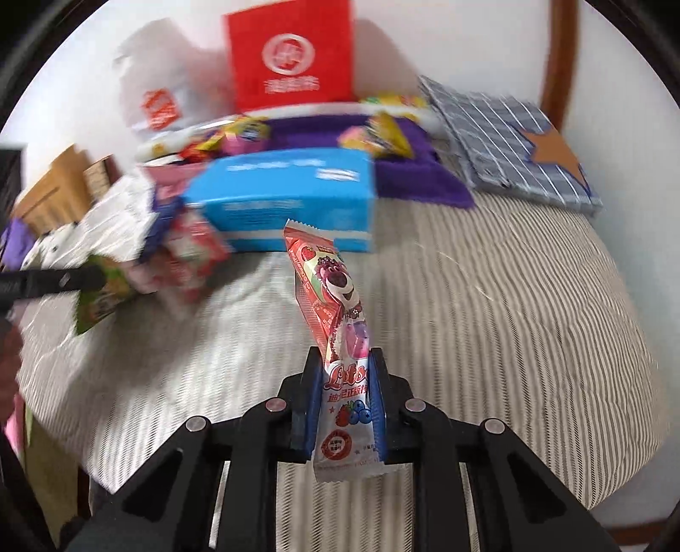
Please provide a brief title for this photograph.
Gripper at a Cluttered Table
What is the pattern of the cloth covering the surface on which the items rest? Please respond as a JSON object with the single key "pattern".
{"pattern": "striped"}
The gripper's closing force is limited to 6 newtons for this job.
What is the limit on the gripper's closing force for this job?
The closing force is limited to 6 newtons.
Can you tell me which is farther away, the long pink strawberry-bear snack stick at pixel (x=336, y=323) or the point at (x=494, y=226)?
point at (x=494, y=226)
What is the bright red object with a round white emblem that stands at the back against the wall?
It appears to be a red bag with white printing on it.
